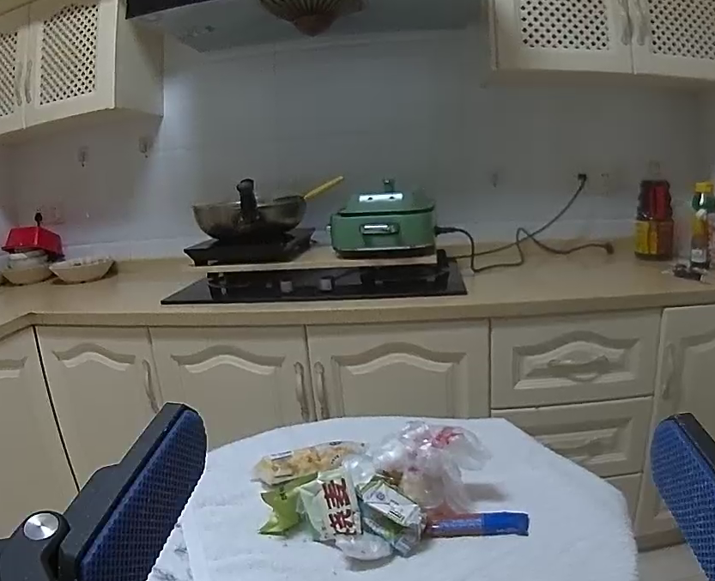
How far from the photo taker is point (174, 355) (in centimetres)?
122.4

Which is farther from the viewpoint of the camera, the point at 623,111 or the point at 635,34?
the point at 623,111

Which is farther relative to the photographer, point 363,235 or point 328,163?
point 328,163

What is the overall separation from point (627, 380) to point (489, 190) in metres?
0.74

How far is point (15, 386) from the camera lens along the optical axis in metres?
1.19

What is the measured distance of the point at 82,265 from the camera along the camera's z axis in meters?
1.62

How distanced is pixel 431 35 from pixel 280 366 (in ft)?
3.52

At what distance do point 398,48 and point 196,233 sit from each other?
2.887ft

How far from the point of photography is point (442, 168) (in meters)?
1.59

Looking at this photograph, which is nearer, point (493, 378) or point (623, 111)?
point (493, 378)

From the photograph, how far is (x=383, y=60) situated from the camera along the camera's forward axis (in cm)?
154.5

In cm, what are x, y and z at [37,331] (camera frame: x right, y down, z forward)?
(-87.2, 12.1, 126.9)

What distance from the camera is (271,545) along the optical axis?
0.52 m

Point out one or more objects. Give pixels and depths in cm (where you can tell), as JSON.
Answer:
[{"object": "blue-and-red wrapper stick", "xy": [478, 523], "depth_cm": 50.8}, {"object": "yellow snack packet", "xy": [300, 461], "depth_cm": 64.4}, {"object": "crumpled clear plastic bag", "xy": [433, 455]}]

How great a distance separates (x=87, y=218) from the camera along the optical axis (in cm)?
175.9

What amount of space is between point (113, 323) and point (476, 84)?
48.48 inches

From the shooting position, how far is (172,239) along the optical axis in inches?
68.63

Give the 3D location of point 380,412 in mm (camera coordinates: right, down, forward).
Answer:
(49, 275, 1192)
